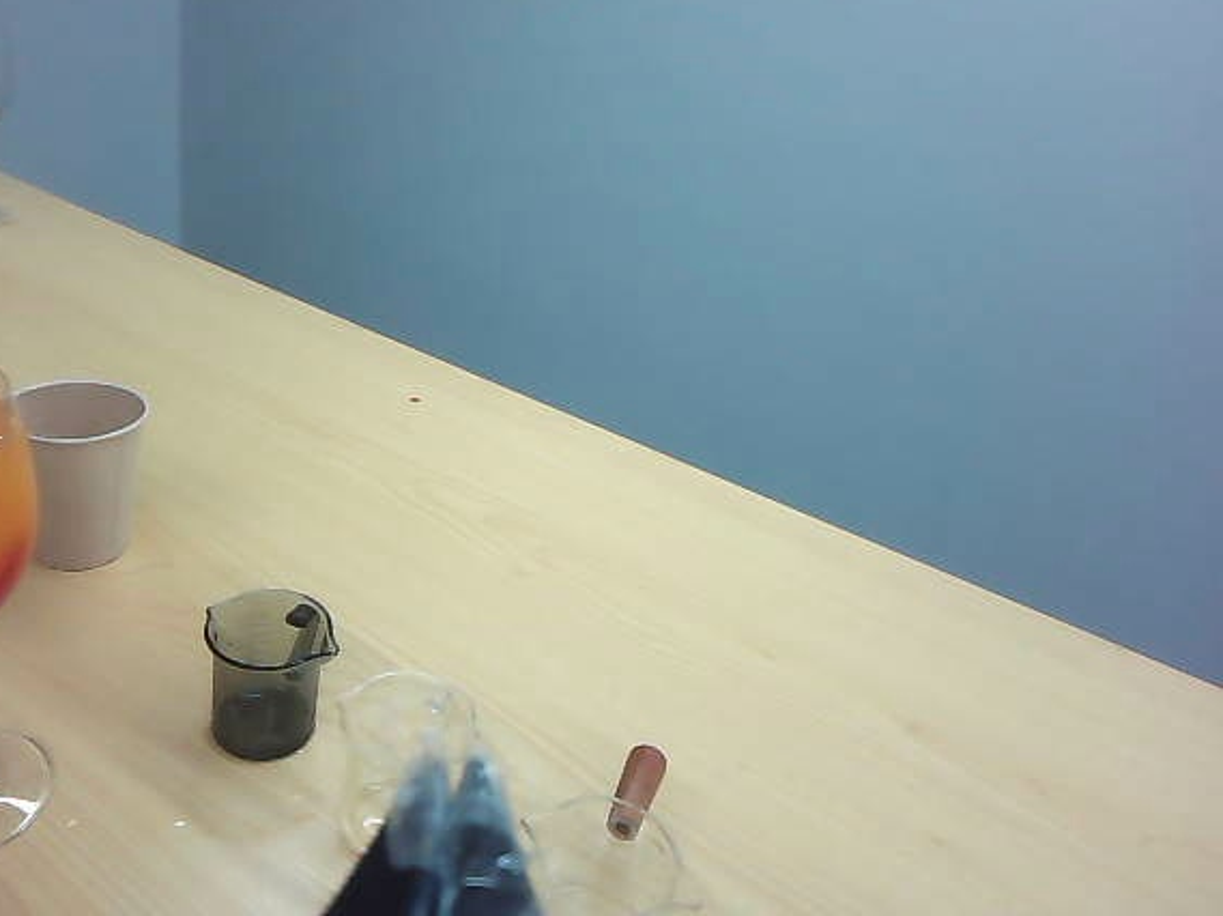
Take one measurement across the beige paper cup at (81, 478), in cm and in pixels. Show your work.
Physical size ≈ 11.0 cm
Edge pixels: (81, 381), (81, 568)
Size in pixels = 568 − 381 = 187 px
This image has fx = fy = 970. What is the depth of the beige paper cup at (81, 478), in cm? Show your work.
Distance = focal length × physical size ÷ size in pixels = 970 × 11.0 ÷ 187 = 57.1 cm
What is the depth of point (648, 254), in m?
1.79
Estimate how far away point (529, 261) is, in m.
1.92
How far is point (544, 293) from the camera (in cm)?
192.7
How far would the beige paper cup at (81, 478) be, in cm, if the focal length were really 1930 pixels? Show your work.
Distance = focal length × physical size ÷ size in pixels = 1930 × 11.0 ÷ 187 = 113.5 cm
